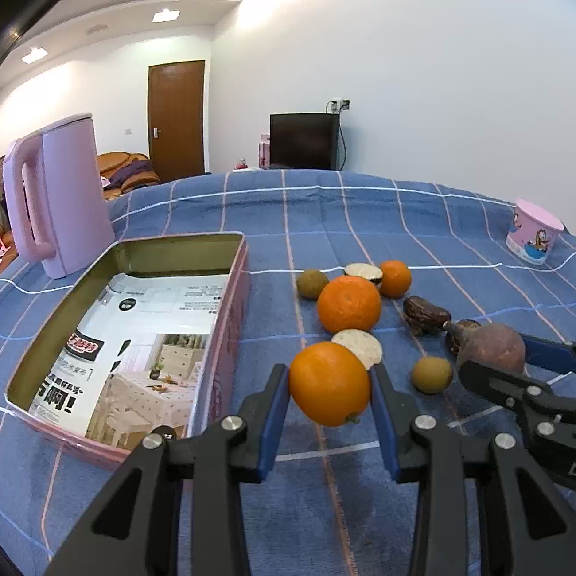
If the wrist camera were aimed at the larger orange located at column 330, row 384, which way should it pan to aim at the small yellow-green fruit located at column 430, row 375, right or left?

right

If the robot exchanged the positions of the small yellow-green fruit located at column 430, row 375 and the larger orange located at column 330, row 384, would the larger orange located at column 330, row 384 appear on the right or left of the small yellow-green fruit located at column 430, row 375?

right

